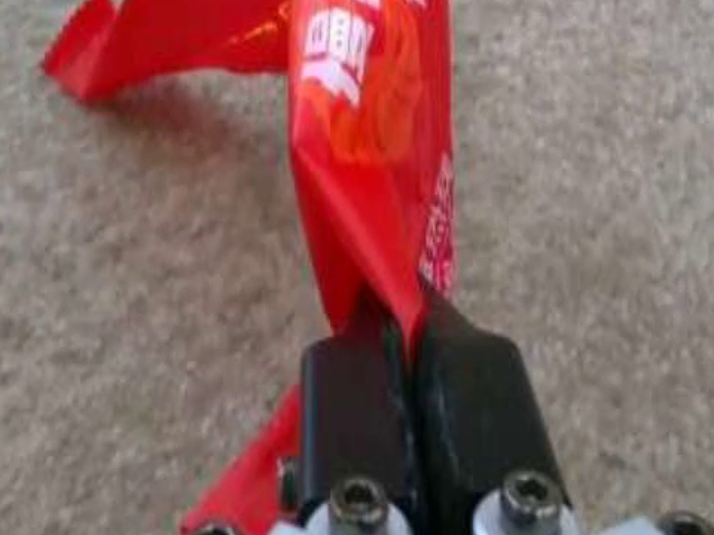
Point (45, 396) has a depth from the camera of 17.3 cm.
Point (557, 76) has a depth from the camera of 28.5 cm.
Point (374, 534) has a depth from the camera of 8.8 cm.
